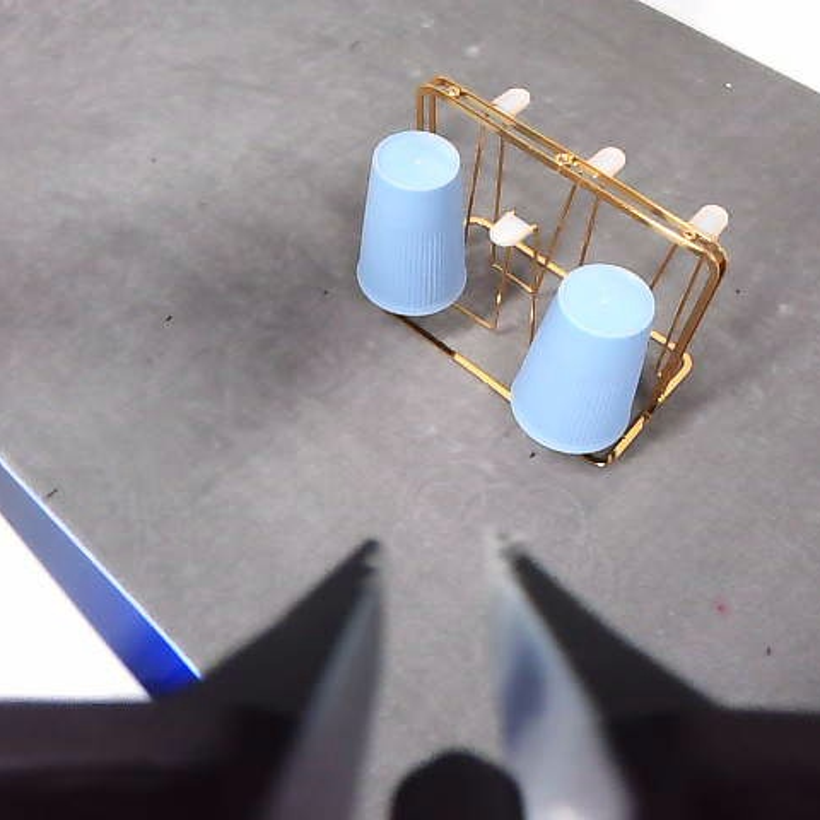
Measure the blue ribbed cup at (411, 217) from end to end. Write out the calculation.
Physical size ≈ 12.8 cm
Opposite edges: (411, 132), (411, 315)
Apparent size = 315 - 132 = 183 px
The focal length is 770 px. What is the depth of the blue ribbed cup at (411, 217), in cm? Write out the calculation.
Depth = focal length × physical size / apparent size = 770 × 12.8 / 183 = 53.9 cm
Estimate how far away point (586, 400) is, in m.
0.469
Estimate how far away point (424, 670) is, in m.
0.472
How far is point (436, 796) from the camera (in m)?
0.438
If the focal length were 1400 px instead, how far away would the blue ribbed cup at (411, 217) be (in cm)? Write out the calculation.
Depth = focal length × physical size / apparent size = 1400 × 12.8 / 183 = 97.9 cm
